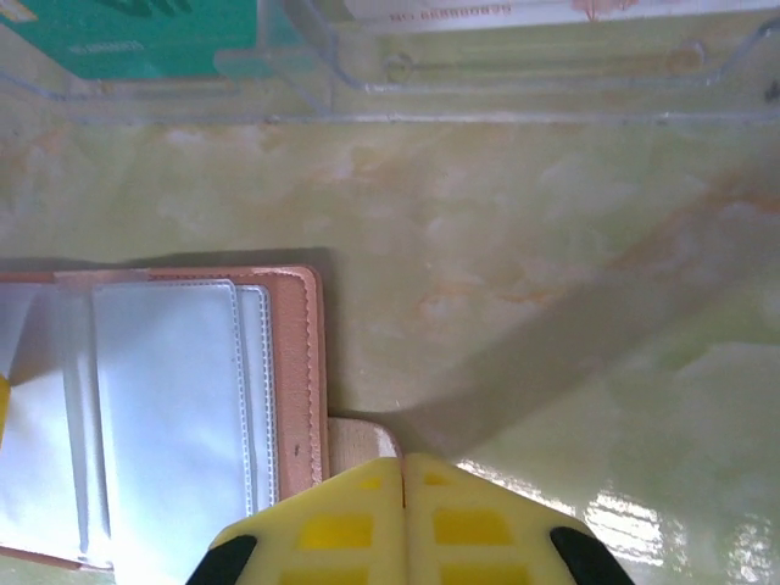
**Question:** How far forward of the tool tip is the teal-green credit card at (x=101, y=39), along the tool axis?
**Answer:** It's 7.4 centimetres.

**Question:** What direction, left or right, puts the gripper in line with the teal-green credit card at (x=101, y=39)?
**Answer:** Left!

